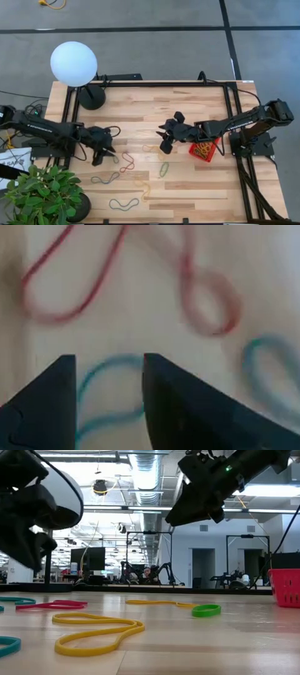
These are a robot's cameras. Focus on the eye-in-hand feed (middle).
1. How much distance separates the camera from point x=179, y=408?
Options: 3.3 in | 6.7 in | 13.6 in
3.3 in
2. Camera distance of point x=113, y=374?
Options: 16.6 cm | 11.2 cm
16.6 cm
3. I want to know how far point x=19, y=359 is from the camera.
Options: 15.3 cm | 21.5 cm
15.3 cm
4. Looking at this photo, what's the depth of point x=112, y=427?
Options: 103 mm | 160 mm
160 mm
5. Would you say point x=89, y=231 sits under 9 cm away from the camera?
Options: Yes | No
No
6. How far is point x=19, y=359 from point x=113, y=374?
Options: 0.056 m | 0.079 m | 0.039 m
0.039 m
